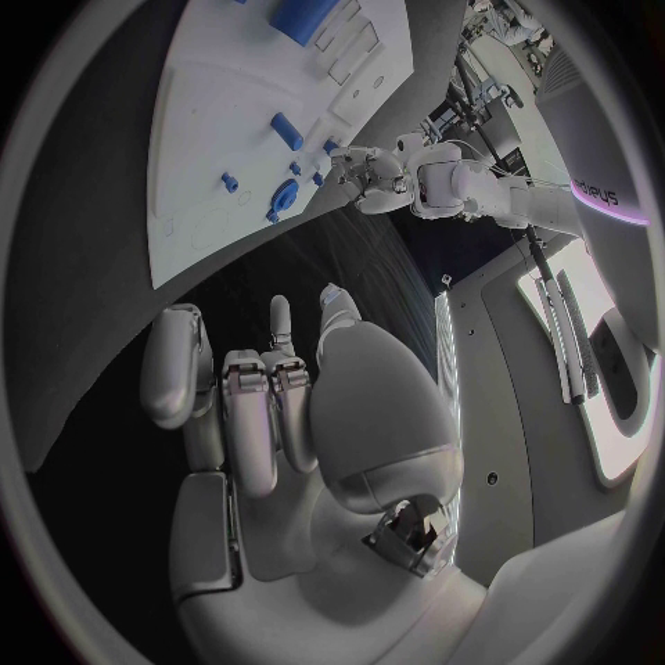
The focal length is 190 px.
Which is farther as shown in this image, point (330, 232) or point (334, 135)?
point (330, 232)

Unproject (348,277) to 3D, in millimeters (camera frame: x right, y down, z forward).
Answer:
(130, -273, 1149)

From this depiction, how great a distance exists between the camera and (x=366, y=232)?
175.8 cm

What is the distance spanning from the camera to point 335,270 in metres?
1.07

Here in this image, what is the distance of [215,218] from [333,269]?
2.878 feet

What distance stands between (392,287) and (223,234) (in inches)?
65.53

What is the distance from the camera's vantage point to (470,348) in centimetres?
169.3

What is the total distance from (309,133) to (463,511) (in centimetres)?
164.7

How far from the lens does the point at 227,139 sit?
120 millimetres

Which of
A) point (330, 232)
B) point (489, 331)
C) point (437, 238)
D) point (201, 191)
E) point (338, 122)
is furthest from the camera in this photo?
point (437, 238)

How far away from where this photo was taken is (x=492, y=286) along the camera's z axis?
1914mm

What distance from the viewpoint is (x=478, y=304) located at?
1961 millimetres

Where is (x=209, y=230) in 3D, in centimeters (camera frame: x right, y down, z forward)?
(-16.5, -11.4, 21.6)

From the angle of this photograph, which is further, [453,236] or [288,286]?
[453,236]

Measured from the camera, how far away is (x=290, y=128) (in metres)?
0.14

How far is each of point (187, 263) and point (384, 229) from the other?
247.6 cm

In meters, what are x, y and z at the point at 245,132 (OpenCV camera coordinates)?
(-0.079, -0.154, 0.129)

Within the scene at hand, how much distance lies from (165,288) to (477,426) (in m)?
1.85

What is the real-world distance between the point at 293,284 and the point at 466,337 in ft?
6.81

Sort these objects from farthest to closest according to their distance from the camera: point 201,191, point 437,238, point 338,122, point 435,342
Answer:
point 437,238
point 435,342
point 338,122
point 201,191

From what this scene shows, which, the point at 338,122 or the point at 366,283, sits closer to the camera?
the point at 338,122

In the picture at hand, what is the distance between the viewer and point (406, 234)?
273.4 cm

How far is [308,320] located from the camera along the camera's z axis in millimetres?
779
